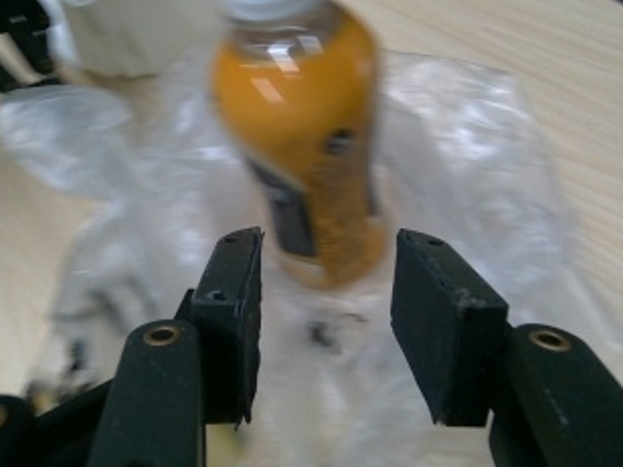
Which one is more distant from the lens: the surface at (310, 354) or the surface at (29, 271)?
the surface at (29, 271)
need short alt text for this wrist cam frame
Open black gripper facing an orange bottle on clear plastic
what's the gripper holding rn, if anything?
nothing, jaws are open
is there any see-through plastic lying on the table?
Yes, a crumpled clear plastic sheet or bag is spread over it.
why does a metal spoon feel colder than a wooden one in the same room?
Metal conducts heat away from your hand faster than wood does.
Which has the larger depth value, the bottle @ (302, 140) or the surface at (83, 75)?
the surface at (83, 75)
